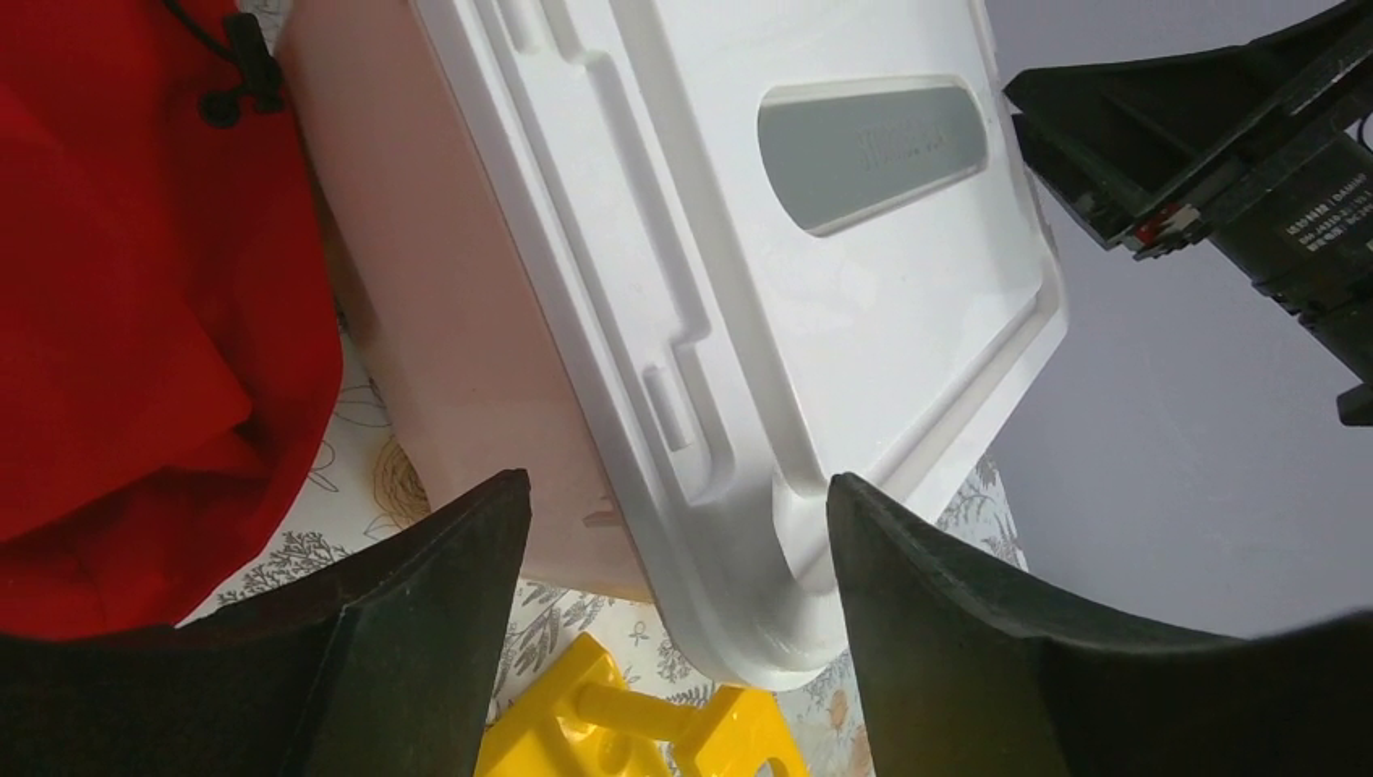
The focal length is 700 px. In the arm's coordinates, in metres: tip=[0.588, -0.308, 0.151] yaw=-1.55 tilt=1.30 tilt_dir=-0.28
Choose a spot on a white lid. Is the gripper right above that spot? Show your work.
White lid: pixel (789, 356)
Where the gripper would land: (679, 483)
Error right in the picture ~ 0.016 m
Error up in the picture ~ 0.029 m
Picture right, in the arm's axes = (cos(yaw), sin(yaw)) = (cos(-1.55), sin(-1.55)) = (0.021, -1.000)
Picture up, in the arm's axes = (-sin(yaw), cos(yaw)) = (1.000, 0.021)
Move = error right * picture right + error up * picture up = 0.016 * (0.021, -1.000) + 0.029 * (1.000, 0.021) = (0.029, -0.015) m
New position = tip + move = (0.588, -0.308) + (0.029, -0.015) = (0.617, -0.323) m
Distance to move = sqrt(0.029**2 + (-0.015)**2) = 0.033 m
Lined up (within 0.02 m)? 0.033 >= 0.02, so no
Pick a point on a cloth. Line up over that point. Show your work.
Cloth: pixel (169, 335)
Where the gripper would land: (679, 483)
Error right in the picture ~ -0.081 m
Error up in the picture ~ 0.035 m
Picture right, in the arm's axes = (cos(yaw), sin(yaw)) = (cos(-1.55), sin(-1.55)) = (0.021, -1.000)
Picture up, in the arm's axes = (-sin(yaw), cos(yaw)) = (1.000, 0.021)
Move = error right * picture right + error up * picture up = -0.081 * (0.021, -1.000) + 0.035 * (1.000, 0.021) = (0.033, 0.082) m
New position = tip + move = (0.588, -0.308) + (0.033, 0.082) = (0.621, -0.226) m
Distance to move = sqrt(0.033**2 + 0.082**2) = 0.088 m
Lined up already (within 0.02 m)? 0.088 >= 0.02, so no
